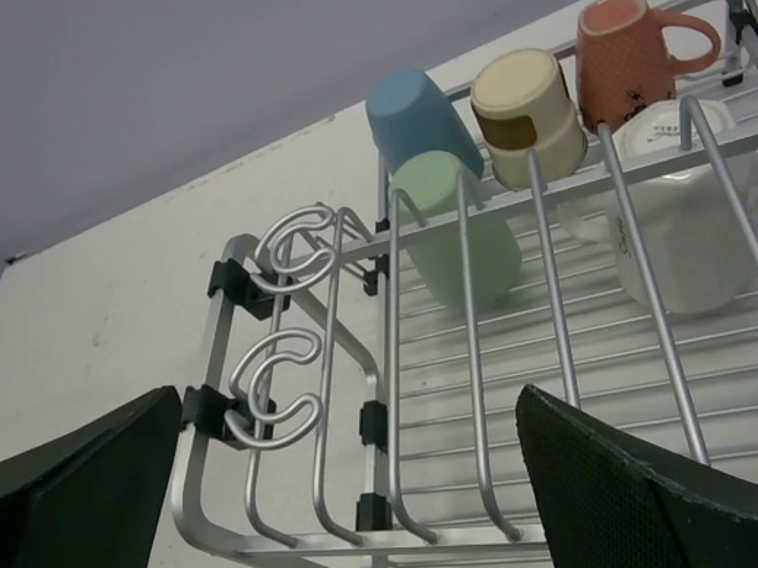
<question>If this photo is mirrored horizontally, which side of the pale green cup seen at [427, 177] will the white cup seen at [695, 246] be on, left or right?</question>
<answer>left</answer>
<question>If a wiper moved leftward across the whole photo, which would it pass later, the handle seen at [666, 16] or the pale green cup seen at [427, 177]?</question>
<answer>the pale green cup</answer>
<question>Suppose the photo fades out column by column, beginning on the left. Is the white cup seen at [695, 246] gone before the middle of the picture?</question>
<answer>no</answer>
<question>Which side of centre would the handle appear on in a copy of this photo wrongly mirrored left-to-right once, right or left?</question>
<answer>left</answer>
